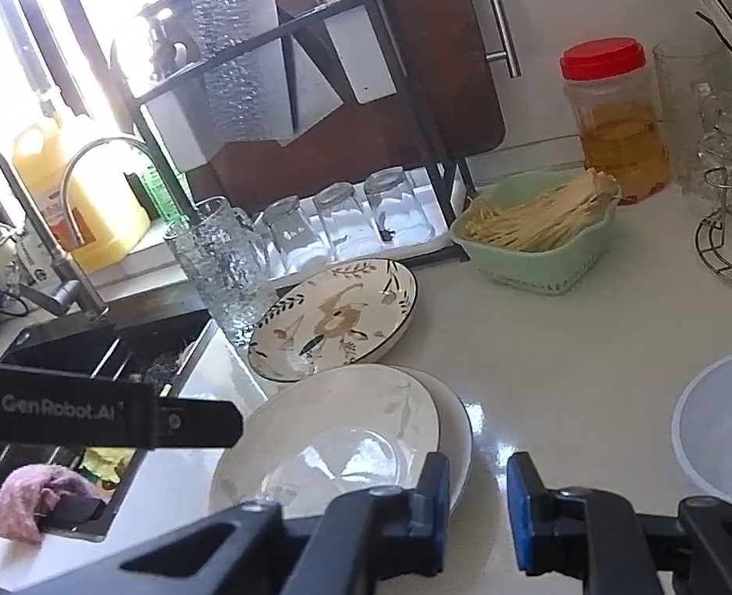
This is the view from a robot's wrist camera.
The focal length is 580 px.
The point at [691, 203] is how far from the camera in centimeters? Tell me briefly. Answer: Roughly 53.3cm from the viewpoint.
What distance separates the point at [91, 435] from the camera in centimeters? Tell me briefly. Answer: Roughly 14.8cm.
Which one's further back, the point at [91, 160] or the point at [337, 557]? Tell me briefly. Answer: The point at [91, 160] is further.
